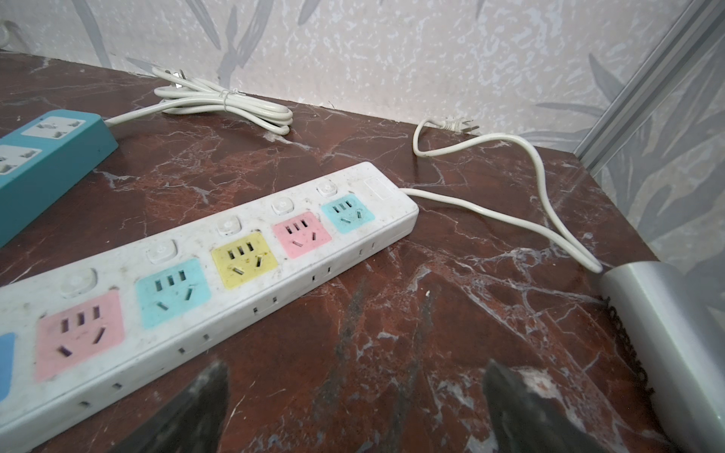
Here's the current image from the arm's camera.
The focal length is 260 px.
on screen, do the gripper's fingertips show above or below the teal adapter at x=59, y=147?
below

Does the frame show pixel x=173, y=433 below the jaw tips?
yes

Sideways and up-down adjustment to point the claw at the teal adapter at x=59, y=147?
9.8 in to the left; 1.9 in up

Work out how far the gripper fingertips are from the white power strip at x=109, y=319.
approximately 5.4 in

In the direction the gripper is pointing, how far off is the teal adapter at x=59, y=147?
approximately 6.5 in

